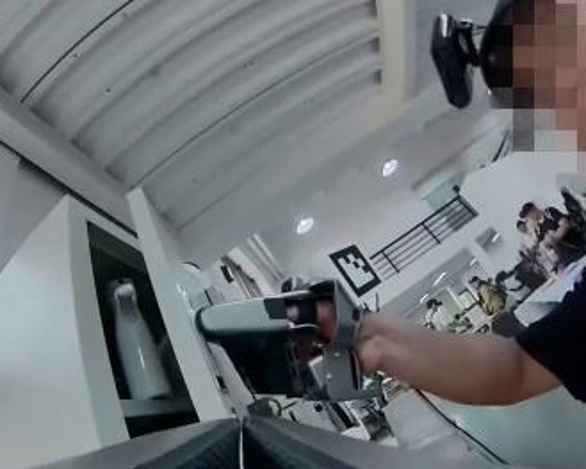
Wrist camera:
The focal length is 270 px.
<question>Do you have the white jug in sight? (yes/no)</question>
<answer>yes</answer>
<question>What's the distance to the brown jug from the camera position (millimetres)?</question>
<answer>not in this picture</answer>
